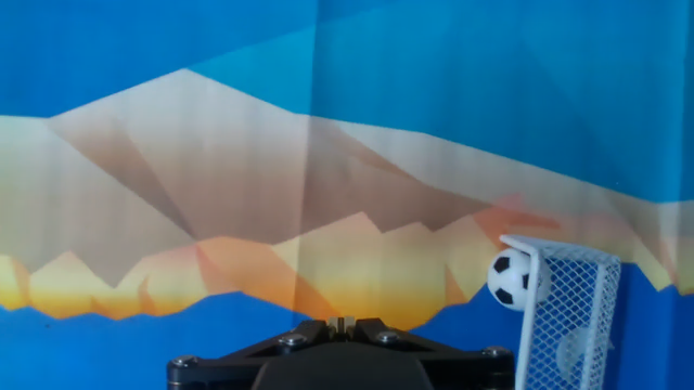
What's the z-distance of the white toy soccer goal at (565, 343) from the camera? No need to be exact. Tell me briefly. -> Depth: 293 mm.
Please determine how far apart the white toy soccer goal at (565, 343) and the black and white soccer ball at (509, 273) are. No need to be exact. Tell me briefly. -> Roughly 68 mm in a straight line.
